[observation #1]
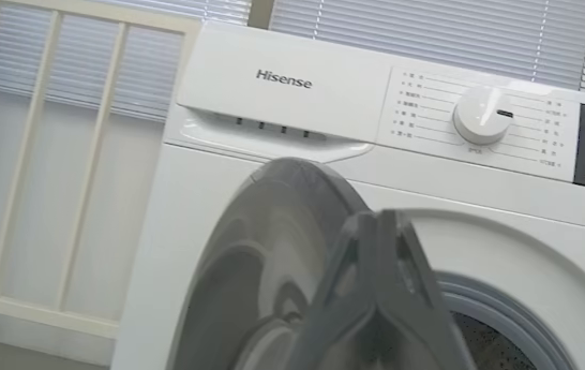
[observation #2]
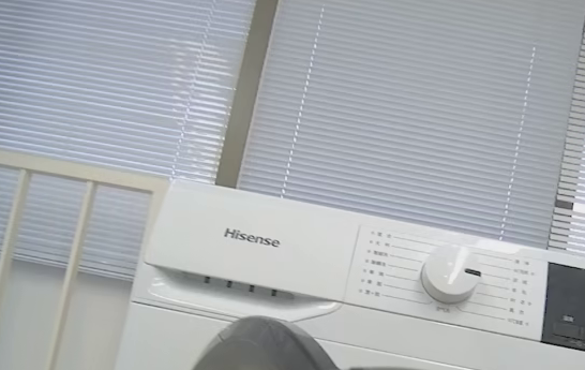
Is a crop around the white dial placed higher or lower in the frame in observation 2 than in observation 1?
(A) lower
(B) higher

A

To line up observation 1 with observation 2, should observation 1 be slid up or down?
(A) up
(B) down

B

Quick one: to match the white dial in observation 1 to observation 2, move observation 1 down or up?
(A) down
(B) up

A

